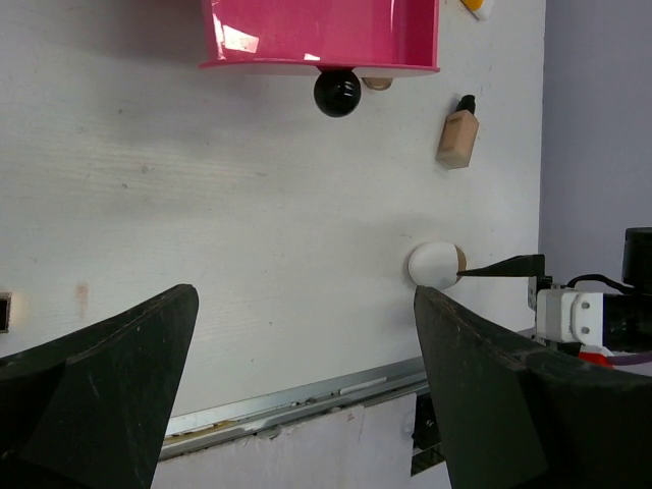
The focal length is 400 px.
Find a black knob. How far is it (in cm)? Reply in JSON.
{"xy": [338, 91], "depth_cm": 24.5}
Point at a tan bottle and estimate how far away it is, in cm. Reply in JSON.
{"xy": [460, 127], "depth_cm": 50.3}
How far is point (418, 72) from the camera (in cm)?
28.5
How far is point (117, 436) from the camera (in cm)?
9.3
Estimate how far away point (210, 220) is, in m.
0.34
